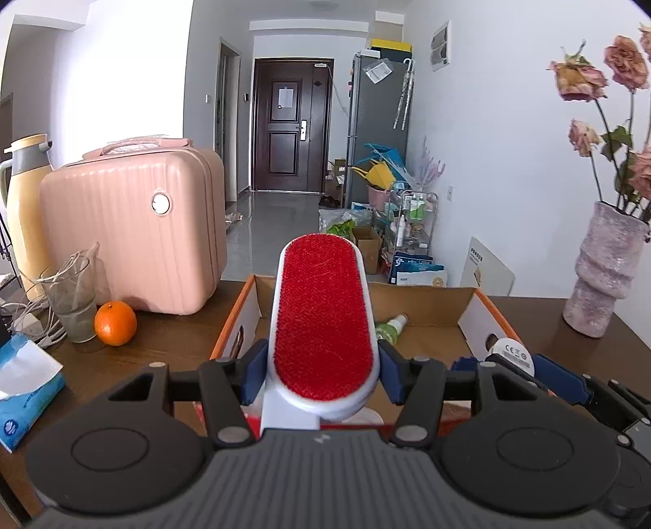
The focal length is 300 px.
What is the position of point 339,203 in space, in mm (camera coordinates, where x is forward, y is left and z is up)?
(3674, -189, 833)

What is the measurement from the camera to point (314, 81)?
383.6 cm

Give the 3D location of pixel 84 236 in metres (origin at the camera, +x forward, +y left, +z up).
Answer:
(0.335, 0.342, 0.050)

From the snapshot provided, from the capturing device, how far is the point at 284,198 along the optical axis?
13.951 feet

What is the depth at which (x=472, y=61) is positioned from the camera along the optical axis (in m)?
1.207

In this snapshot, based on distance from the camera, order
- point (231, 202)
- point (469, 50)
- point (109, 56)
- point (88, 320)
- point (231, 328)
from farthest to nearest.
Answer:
point (231, 202), point (109, 56), point (469, 50), point (88, 320), point (231, 328)

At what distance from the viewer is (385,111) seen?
2524 mm

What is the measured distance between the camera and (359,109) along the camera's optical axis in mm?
2531

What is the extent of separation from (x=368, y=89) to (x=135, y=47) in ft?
7.249

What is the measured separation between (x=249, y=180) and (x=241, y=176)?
436 mm

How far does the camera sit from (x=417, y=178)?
90.40 inches

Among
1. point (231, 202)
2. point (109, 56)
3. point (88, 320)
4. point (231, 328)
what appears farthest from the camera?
point (231, 202)

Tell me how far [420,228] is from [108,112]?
2.885 metres

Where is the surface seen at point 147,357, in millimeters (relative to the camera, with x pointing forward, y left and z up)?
(333, 226, -110)

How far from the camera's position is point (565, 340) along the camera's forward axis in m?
0.398

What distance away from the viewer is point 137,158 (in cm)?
30.4

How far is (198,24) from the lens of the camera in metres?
1.871

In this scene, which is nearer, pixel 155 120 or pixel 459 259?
pixel 459 259

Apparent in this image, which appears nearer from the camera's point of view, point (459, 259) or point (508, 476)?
point (508, 476)

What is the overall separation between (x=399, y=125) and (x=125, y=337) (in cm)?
285.0

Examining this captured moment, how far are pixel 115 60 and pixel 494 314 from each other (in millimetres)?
3263

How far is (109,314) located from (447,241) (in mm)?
1714

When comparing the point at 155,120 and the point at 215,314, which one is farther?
the point at 155,120
